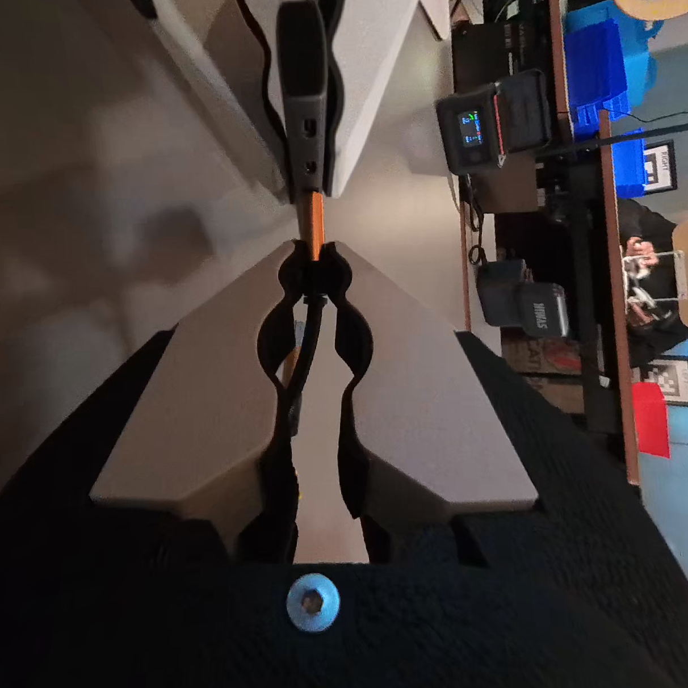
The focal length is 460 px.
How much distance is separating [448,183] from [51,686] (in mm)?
475

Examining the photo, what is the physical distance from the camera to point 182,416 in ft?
0.256

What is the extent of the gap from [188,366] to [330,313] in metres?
0.170

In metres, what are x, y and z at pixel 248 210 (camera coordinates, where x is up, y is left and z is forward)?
(0.060, 0.042, 0.193)

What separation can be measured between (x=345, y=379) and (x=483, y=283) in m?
0.327

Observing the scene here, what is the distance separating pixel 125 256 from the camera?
0.466ft

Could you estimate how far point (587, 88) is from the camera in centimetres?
156.9

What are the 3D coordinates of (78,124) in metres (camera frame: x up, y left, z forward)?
(0.067, 0.080, 0.125)

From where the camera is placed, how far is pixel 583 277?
158.2cm

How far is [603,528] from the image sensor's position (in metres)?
0.067

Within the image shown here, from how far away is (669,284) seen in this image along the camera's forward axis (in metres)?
1.507

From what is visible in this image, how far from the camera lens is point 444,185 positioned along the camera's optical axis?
0.445 m

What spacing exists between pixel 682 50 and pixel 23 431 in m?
4.408

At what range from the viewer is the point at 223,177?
18.0cm

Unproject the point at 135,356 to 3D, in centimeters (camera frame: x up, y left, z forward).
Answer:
(-0.2, 4.1, 8.8)

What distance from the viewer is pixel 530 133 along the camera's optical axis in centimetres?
45.1

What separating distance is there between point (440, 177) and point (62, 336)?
15.33 inches
